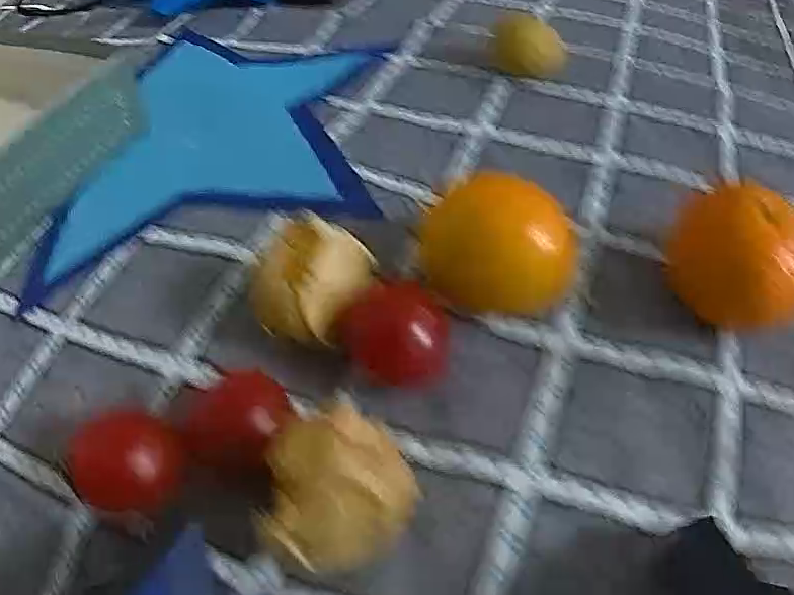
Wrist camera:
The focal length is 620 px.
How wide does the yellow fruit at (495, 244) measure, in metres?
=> 0.035m.
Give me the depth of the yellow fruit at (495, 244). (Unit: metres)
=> 0.131m.
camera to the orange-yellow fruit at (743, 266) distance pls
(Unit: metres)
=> 0.130m.
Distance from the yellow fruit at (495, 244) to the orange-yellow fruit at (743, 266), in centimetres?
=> 5.8cm.
